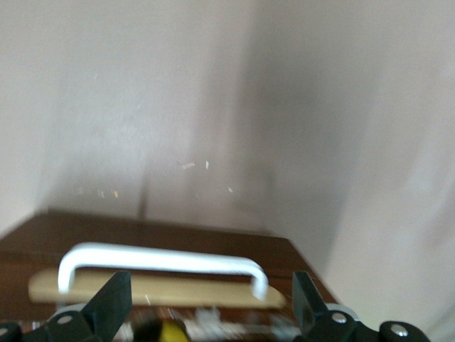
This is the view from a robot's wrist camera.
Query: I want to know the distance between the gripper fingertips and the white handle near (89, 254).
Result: Roughly 10.7 centimeters
